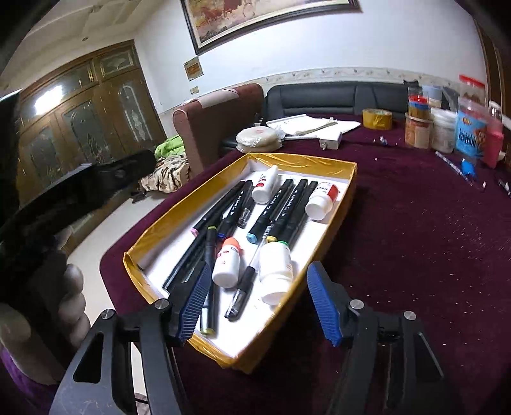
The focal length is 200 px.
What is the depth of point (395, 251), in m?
0.188
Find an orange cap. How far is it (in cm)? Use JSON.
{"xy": [229, 241], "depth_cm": 24.3}
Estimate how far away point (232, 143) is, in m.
1.389
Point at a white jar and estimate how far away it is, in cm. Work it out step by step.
Location: (275, 267)
Opposite edges: (259, 274), (292, 272)
Size in pixels = √((292 - 259)² + (274 - 272)²) = 33 px
True size ≈ 3.2 cm
Depth = focal length × true size / size in pixels = 200 × 3.2 / 33 = 19.4 cm
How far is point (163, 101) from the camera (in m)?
2.498
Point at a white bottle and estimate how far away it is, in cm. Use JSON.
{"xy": [322, 199], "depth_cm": 24.3}
